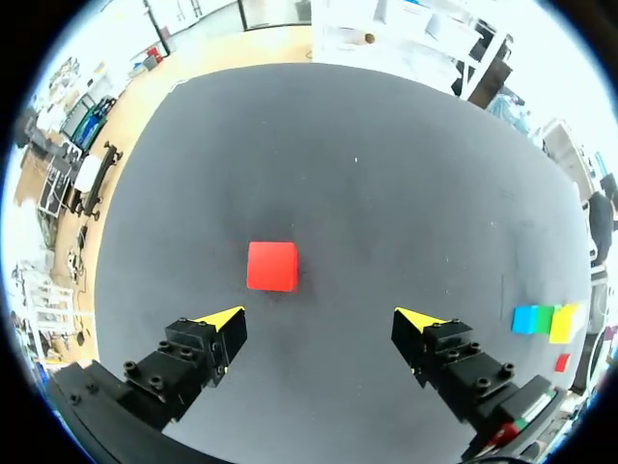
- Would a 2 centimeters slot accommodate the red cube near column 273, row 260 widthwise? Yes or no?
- no
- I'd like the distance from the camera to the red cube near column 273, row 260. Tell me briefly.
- Around 12.3 centimeters.
